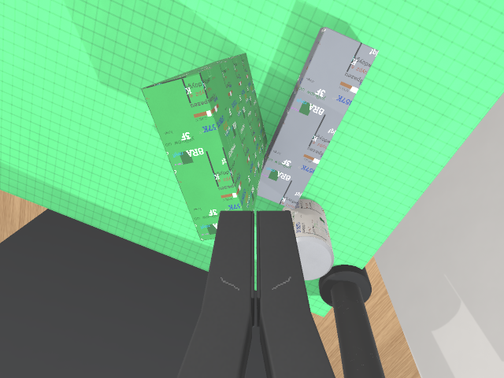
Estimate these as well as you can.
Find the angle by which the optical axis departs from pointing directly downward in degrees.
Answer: 27 deg
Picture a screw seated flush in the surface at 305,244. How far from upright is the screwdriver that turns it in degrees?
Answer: 2 deg
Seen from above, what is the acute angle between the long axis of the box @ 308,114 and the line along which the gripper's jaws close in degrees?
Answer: 68 deg
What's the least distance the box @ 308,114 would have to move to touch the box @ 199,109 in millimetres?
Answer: 5 mm
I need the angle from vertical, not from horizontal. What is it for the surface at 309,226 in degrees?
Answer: 0 deg
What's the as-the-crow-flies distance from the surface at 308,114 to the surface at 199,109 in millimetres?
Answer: 198 mm
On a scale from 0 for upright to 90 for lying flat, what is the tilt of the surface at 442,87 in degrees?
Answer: 90 deg
